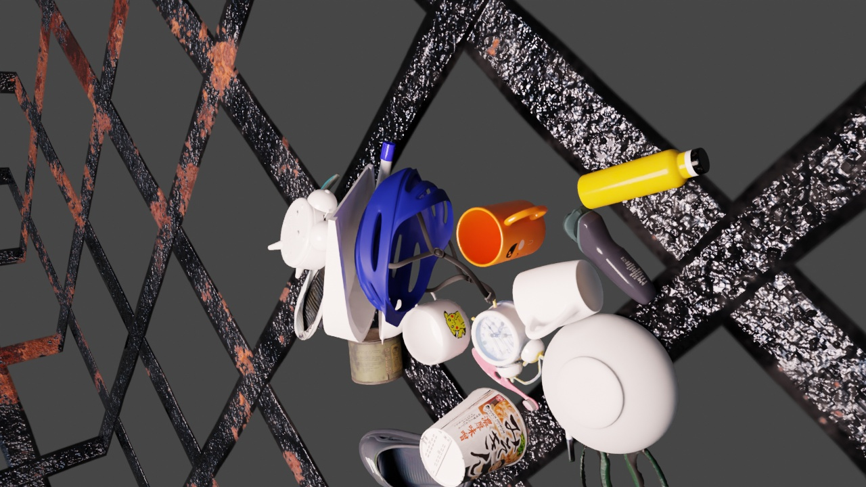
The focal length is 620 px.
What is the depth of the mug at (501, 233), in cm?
81.5
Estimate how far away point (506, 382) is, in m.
0.912
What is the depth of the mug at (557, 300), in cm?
77.8
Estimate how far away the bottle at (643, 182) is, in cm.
70.8
